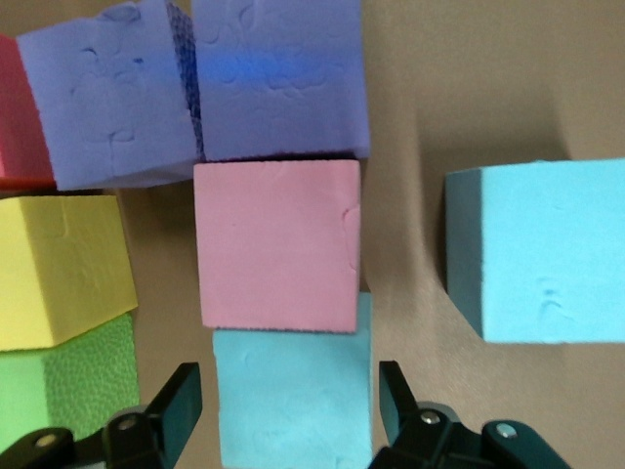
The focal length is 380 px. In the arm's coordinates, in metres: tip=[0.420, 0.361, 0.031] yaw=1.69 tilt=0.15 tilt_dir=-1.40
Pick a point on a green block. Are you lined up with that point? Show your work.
Green block: at (64, 395)
Spot straight below the gripper: (289, 373)
Offset right in the image ~ -0.102 m
Offset up in the image ~ -0.012 m
Image right, in the arm's axes = (cos(yaw), sin(yaw)) = (cos(1.69), sin(1.69)) = (-0.119, 0.993)
Image up, in the arm's axes = (-sin(yaw), cos(yaw)) = (-0.993, -0.119)
Move = offset right * image right + offset up * image up = -0.102 * (-0.119, 0.993) + (-0.012) * (-0.993, -0.119) = (0.024, -0.100) m
Target = tip + move = (0.420, 0.361) + (0.024, -0.100) = (0.444, 0.261) m
Distance to move = sqrt(0.024**2 + (-0.100)**2) = 0.103 m
Lined up (within 0.02 m)? 0.103 >= 0.02, so no
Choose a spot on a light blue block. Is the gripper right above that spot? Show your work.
Light blue block: at (293, 395)
Spot straight below the gripper: (289, 373)
Offset right in the image ~ 0.006 m
Offset up in the image ~ 0.002 m
Image right, in the arm's axes = (cos(yaw), sin(yaw)) = (cos(1.69), sin(1.69)) = (-0.119, 0.993)
Image up, in the arm's axes = (-sin(yaw), cos(yaw)) = (-0.993, -0.119)
Move = offset right * image right + offset up * image up = 0.006 * (-0.119, 0.993) + 0.002 * (-0.993, -0.119) = (-0.003, 0.006) m
Target = tip + move = (0.420, 0.361) + (-0.003, 0.006) = (0.417, 0.367) m
Distance to move = sqrt((-0.003)**2 + 0.006**2) = 0.007 m
Lined up (within 0.02 m)? 0.007 < 0.02, so yes
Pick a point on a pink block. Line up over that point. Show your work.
Pink block: at (277, 244)
Spot straight below the gripper: (289, 373)
Offset right in the image ~ 0.001 m
Offset up in the image ~ 0.059 m
Image right, in the arm's axes = (cos(yaw), sin(yaw)) = (cos(1.69), sin(1.69)) = (-0.119, 0.993)
Image up, in the arm's axes = (-sin(yaw), cos(yaw)) = (-0.993, -0.119)
Move = offset right * image right + offset up * image up = 0.001 * (-0.119, 0.993) + 0.059 * (-0.993, -0.119) = (-0.059, -0.006) m
Target = tip + move = (0.420, 0.361) + (-0.059, -0.006) = (0.361, 0.355) m
Distance to move = sqrt((-0.059)**2 + (-0.006)**2) = 0.059 m
Lined up to begin with (within 0.02 m)? 0.059 >= 0.02, so no
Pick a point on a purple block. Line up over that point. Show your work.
Purple block: at (279, 73)
Spot straight below the gripper: (289, 373)
Offset right in the image ~ 0.003 m
Offset up in the image ~ 0.119 m
Image right, in the arm's axes = (cos(yaw), sin(yaw)) = (cos(1.69), sin(1.69)) = (-0.119, 0.993)
Image up, in the arm's axes = (-sin(yaw), cos(yaw)) = (-0.993, -0.119)
Move = offset right * image right + offset up * image up = 0.003 * (-0.119, 0.993) + 0.119 * (-0.993, -0.119) = (-0.119, -0.011) m
Target = tip + move = (0.420, 0.361) + (-0.119, -0.011) = (0.301, 0.350) m
Distance to move = sqrt((-0.119)**2 + (-0.011)**2) = 0.120 m
Lined up to begin with (within 0.02 m)? 0.120 >= 0.02, so no
